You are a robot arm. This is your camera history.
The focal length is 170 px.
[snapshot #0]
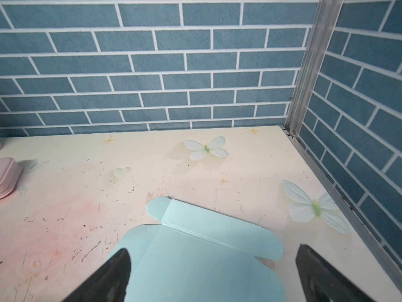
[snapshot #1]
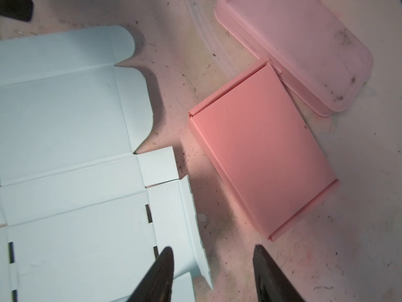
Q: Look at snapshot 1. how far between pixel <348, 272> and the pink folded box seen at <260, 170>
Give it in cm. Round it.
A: 20
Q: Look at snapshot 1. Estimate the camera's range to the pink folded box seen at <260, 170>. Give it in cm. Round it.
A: 17
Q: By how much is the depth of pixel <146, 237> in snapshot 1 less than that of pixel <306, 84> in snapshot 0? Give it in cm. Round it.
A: 22
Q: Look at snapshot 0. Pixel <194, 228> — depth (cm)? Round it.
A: 25
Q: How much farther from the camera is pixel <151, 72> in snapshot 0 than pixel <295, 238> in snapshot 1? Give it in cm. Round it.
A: 22
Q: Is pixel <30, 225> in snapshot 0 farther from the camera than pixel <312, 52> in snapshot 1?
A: yep
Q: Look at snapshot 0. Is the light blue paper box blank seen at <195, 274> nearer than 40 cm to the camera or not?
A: yep
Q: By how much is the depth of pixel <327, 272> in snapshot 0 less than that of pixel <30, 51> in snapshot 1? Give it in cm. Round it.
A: 14
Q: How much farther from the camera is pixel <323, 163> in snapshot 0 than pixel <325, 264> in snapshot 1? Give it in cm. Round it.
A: 18
